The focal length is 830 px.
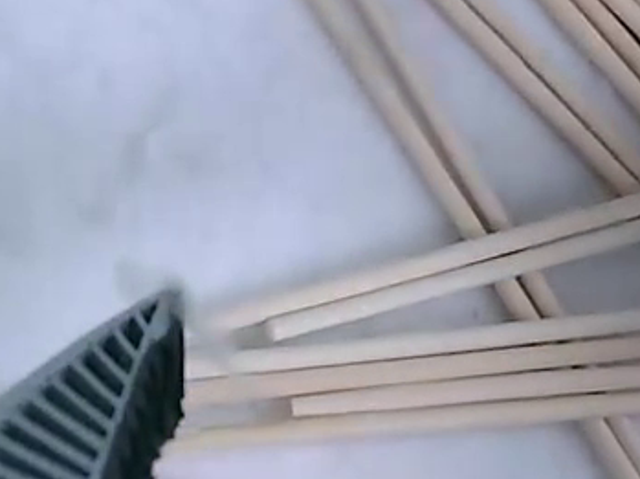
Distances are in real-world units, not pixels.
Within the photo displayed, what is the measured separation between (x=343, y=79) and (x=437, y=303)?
0.198ft

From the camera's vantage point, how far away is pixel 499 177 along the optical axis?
220mm

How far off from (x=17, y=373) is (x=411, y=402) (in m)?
0.089

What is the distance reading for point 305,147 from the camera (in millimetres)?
207

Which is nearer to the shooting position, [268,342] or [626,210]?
[268,342]

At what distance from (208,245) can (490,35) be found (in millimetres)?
94

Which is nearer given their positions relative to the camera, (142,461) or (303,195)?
(142,461)

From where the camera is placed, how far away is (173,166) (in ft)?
0.647

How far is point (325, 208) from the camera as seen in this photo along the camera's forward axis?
0.676 feet

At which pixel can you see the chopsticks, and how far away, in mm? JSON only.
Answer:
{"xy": [508, 331], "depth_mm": 204}

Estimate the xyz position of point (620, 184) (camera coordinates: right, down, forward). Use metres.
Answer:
(0.078, -0.015, 0.225)

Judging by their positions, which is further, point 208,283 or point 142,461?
point 208,283

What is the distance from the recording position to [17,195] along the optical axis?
187 millimetres

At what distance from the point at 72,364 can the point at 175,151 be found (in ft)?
0.331

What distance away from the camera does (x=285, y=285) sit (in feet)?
0.660

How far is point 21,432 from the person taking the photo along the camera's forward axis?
0.093 meters

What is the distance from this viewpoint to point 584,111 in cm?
22.6

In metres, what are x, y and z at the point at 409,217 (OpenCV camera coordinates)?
(0.022, -0.006, 0.211)
